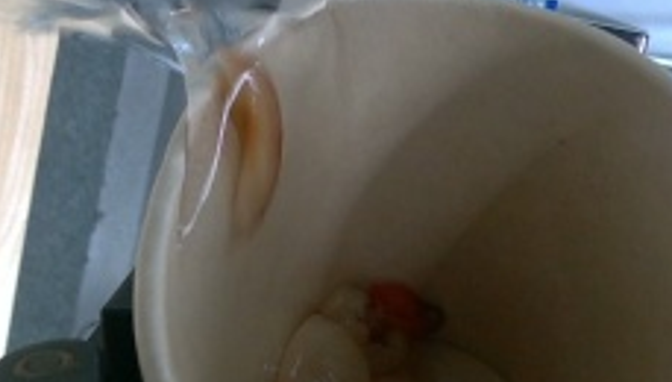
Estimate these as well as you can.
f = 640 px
the cup near [567, 186]–the spot at pixel [165, 198] distance (centimetres): 7
the spot at pixel [74, 245]–the spot at pixel [444, 51] distance (centimetres): 156
the spot at pixel [7, 80]–the spot at pixel [19, 157] distance (centimetres): 6
the spot at pixel [629, 213]–the spot at pixel [77, 277] distance (centimetres): 162
estimated depth of the spot at pixel [7, 80] (centimetres): 44
depth at the cup near [567, 186] (centimetres): 11
larger camera distance the spot at pixel [629, 213] or the spot at pixel [77, 277]: spot at pixel [77, 277]
